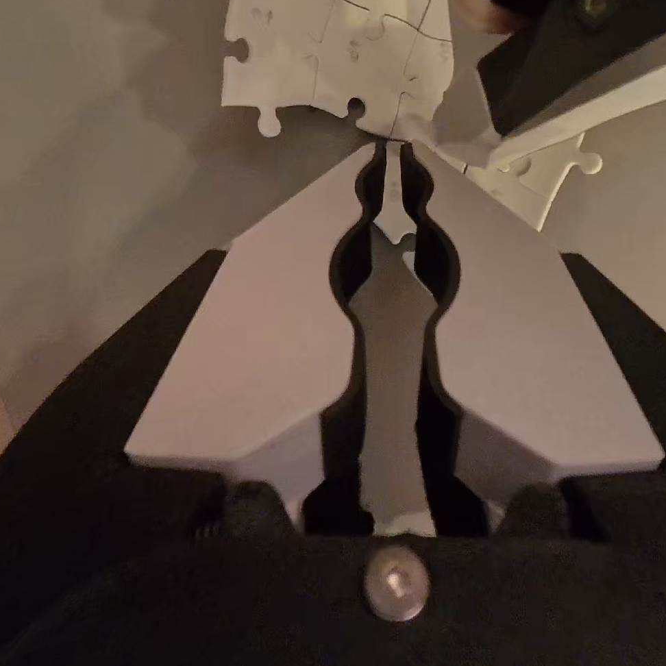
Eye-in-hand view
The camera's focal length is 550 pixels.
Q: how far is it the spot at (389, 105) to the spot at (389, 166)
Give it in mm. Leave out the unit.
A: 17
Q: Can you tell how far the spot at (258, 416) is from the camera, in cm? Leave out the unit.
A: 7.4
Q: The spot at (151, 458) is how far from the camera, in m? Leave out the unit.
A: 0.072
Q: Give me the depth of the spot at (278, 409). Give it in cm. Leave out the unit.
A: 7.4
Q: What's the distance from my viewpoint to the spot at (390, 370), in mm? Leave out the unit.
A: 161
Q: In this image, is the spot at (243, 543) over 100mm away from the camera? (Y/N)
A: N
